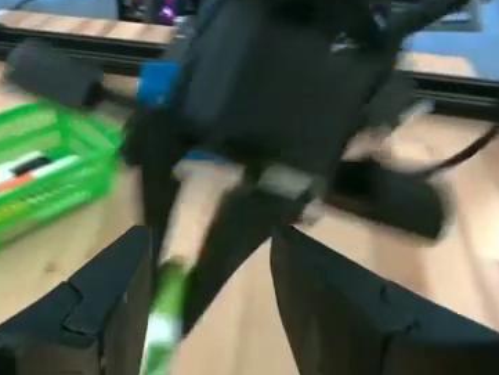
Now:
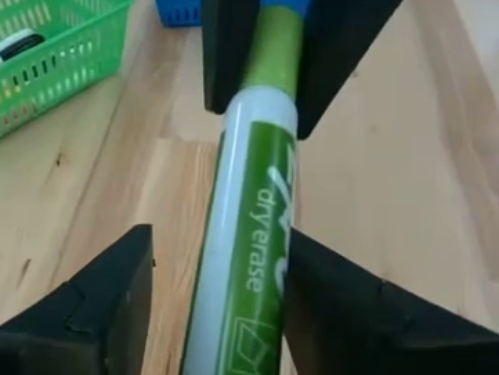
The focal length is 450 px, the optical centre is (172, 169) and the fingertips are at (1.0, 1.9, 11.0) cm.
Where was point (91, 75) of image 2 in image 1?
[85, 198]
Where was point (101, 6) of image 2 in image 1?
[101, 142]
